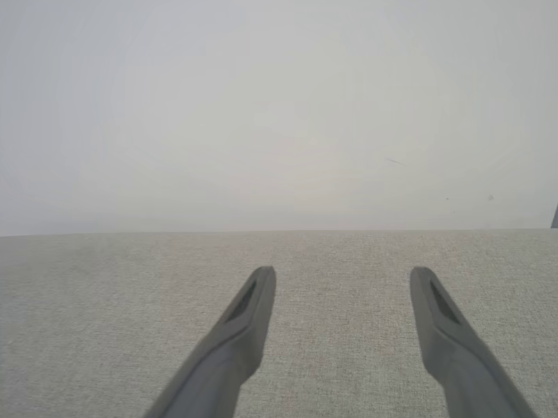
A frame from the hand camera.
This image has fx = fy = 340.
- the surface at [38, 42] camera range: 0.53 meters
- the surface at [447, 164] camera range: 0.48 meters
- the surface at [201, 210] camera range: 0.61 meters
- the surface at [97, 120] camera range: 0.57 meters
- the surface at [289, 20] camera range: 0.44 meters
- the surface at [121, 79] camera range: 0.53 meters
